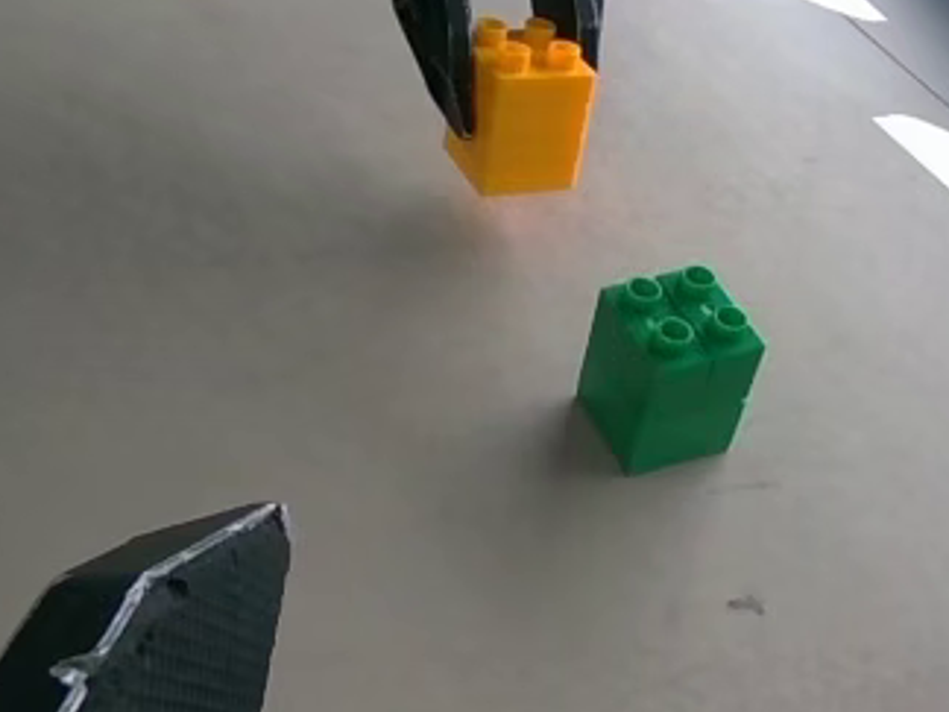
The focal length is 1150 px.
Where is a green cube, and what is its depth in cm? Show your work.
Location: (666, 373)
Opposite edges: (645, 277), (693, 458)
Apparent size = √((693 - 645)² + (458 - 277)²) = 187 px
Actual size ≈ 4.6 cm
Depth = focal length × actual size / apparent size = 1150 × 4.6 / 187 = 28.3 cm
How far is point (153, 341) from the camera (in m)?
0.29
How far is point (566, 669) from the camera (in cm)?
24.2
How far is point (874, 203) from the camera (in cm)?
37.3
